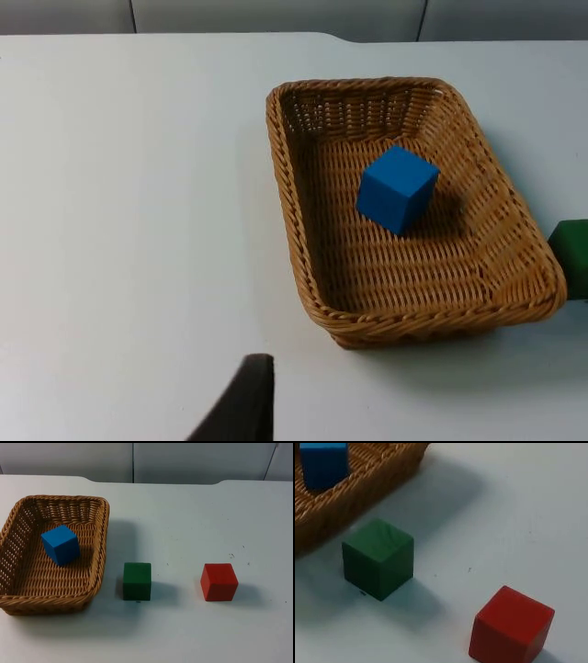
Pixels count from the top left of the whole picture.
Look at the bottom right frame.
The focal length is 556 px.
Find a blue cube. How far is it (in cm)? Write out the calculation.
Location: (323, 456)
Endpoints: (300, 458), (347, 458)
Span in pixels = 347 − 300 = 47 px
Physical span ≈ 5.1 cm
Depth = focal length × physical span ÷ span in pixels = 556 × 5.1 ÷ 47 = 60.3 cm
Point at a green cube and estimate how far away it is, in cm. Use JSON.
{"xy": [378, 558], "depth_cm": 50.6}
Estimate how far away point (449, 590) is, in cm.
55.2
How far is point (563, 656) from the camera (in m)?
0.50
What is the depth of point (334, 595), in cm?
54.6
